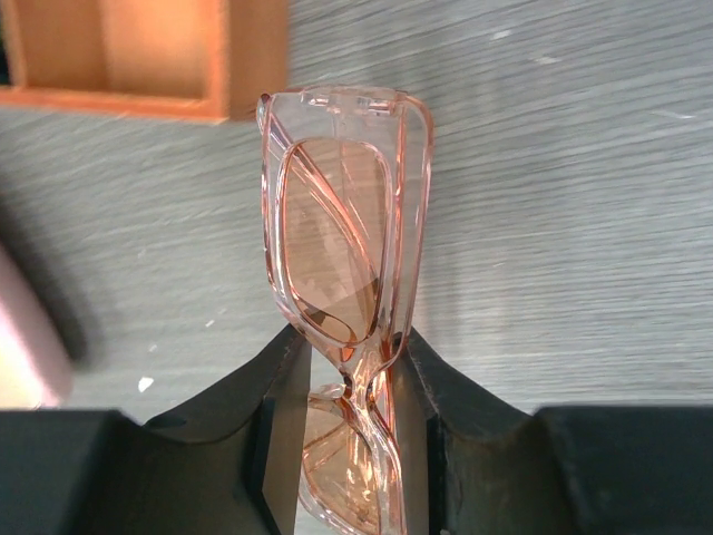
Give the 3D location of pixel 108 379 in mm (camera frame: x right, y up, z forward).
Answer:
(-151, -68, 291)

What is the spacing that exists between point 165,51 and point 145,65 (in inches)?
0.50

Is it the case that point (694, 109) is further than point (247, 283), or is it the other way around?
point (247, 283)

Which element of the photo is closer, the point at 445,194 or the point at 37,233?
the point at 445,194

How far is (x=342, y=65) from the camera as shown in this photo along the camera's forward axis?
0.193 metres

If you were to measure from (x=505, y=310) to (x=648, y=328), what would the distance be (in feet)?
0.180

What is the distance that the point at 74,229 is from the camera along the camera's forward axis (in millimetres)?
262

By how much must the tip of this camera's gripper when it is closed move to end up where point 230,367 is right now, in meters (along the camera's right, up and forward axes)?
(-0.066, -0.034, 0.110)

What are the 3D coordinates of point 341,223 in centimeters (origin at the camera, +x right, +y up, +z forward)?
(-0.4, 1.2, 13.1)

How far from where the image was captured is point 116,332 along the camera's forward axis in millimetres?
277

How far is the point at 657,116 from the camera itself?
16.5 cm

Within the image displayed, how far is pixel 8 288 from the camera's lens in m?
0.251

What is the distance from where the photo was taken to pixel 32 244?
0.276m

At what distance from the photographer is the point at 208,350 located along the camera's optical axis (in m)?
0.259

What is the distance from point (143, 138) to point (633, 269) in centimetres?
22.3

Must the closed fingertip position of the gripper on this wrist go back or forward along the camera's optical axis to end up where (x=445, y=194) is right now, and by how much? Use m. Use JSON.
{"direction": "forward", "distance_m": 0.047}

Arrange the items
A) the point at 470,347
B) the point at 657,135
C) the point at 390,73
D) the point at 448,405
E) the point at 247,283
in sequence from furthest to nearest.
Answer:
the point at 247,283 > the point at 470,347 > the point at 390,73 > the point at 657,135 > the point at 448,405

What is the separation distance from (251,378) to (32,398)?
0.754 ft

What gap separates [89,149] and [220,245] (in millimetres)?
84

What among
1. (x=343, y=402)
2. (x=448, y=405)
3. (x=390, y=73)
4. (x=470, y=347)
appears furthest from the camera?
(x=470, y=347)

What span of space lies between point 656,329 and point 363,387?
0.415 feet

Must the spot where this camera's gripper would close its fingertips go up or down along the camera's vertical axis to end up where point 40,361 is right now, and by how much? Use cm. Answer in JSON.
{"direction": "down", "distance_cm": 3.0}

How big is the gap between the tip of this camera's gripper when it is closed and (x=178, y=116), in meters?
0.095

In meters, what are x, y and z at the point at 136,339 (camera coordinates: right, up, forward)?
(-0.125, -0.041, 0.274)

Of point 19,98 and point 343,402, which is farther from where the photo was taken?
point 19,98

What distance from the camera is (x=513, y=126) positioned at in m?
0.181

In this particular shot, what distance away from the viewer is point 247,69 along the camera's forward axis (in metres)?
0.171
